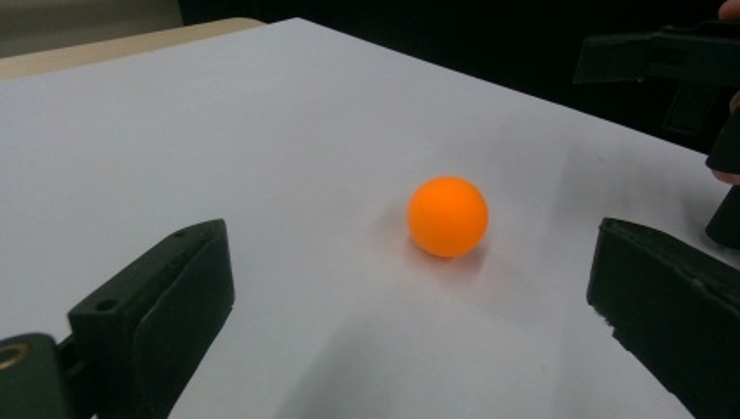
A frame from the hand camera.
Edge to edge, how wide is the orange ping-pong ball? In centimetres, please.
Answer:
About 3.8 cm, judging by the image.
The orange ping-pong ball — depth? In centimetres, please.
Answer:
It's 17.5 cm away.
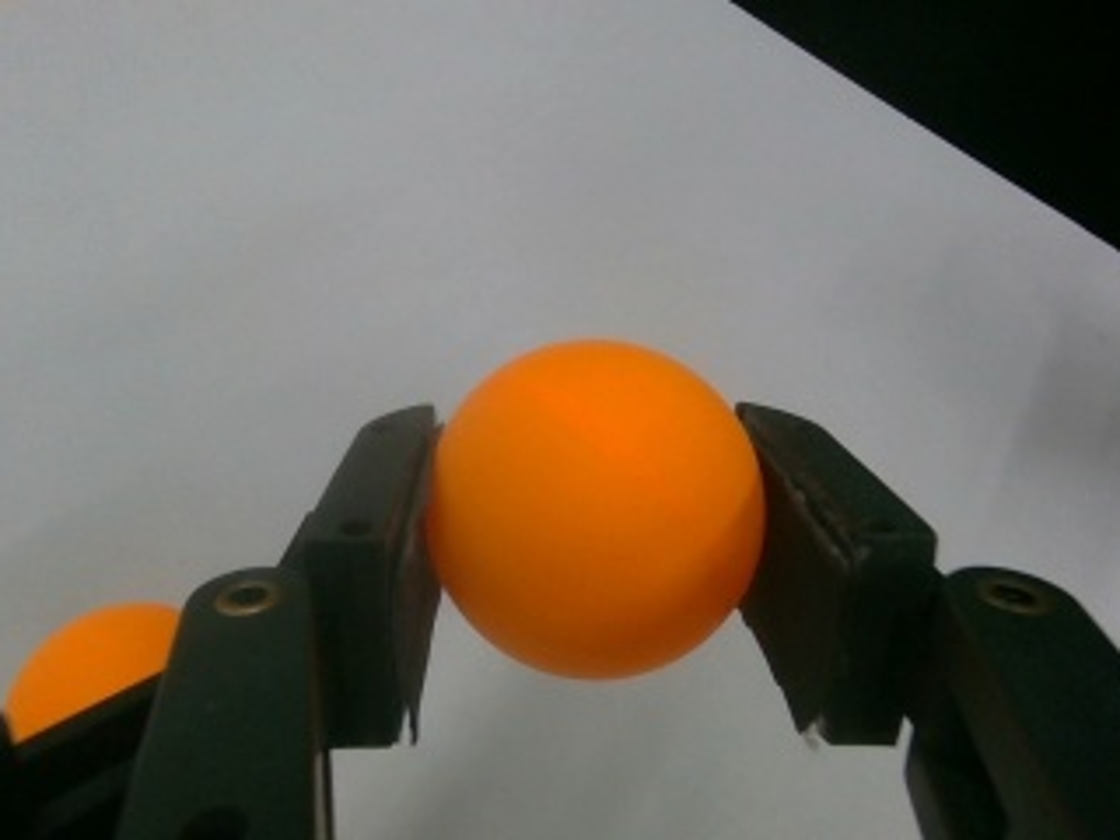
Edge to edge, how wide is the orange ball at pixel [596, 502]? In centimetres, please.
Answer:
About 3.5 cm, judging by the image.
The orange ball at pixel [596, 502] — depth? In centimetres, please.
Answer:
It's 6.7 cm away.
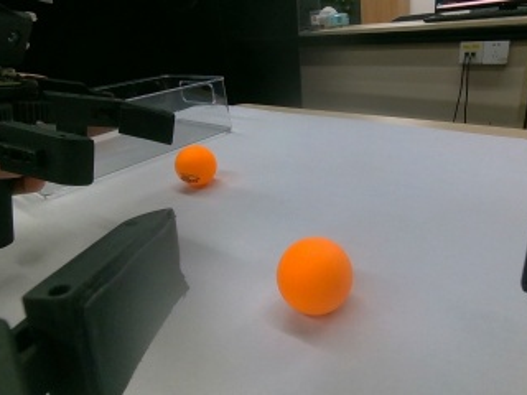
The orange ping-pong ball at pixel [313, 269] — depth? In centimetres, please.
Answer:
It's 17.0 cm away.
